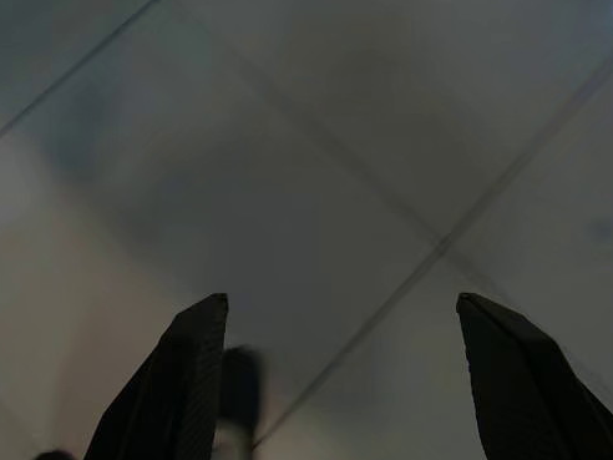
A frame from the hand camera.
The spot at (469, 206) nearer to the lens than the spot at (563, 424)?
nope
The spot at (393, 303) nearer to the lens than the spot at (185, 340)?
nope
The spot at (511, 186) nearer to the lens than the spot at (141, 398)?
nope
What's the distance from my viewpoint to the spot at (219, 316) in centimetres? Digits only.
9.8
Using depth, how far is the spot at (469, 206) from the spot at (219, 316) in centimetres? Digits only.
64.2
